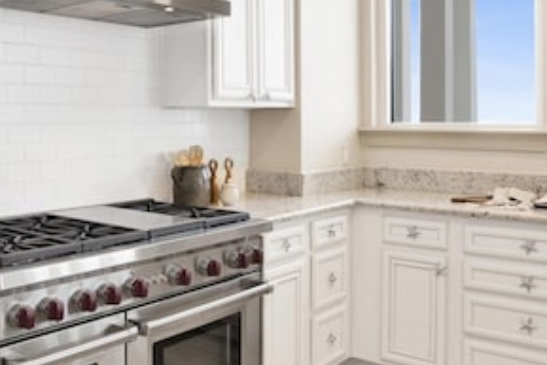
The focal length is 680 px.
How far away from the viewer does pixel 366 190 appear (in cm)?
429

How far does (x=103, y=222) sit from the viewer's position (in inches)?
104

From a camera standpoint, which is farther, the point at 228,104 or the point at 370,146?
the point at 370,146

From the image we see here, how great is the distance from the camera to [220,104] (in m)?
3.32

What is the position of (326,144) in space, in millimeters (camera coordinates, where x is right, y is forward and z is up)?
(297, 4084, 228)

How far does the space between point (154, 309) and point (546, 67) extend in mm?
2558

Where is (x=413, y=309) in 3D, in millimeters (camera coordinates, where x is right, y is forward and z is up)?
(685, 3662, -630)

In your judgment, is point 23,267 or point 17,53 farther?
point 17,53

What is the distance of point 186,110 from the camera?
3.59 m

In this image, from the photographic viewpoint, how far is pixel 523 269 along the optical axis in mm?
3361

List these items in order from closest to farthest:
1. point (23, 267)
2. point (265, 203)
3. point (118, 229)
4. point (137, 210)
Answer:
point (23, 267) < point (118, 229) < point (137, 210) < point (265, 203)

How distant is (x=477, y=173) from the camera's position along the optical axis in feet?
13.3

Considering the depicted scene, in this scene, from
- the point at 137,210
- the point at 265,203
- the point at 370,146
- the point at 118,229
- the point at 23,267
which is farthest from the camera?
the point at 370,146

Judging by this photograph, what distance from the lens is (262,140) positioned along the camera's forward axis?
13.1ft

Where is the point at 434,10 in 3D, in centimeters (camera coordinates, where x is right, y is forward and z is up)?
(96, 425, 105)

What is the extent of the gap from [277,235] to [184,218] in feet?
1.84

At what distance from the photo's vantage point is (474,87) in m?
4.16

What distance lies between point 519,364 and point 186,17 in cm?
220

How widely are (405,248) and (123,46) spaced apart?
1.76 m

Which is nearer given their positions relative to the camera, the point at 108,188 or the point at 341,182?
the point at 108,188

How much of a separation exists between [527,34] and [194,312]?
2531 mm

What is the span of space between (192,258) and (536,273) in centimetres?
164

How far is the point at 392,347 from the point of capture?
147 inches
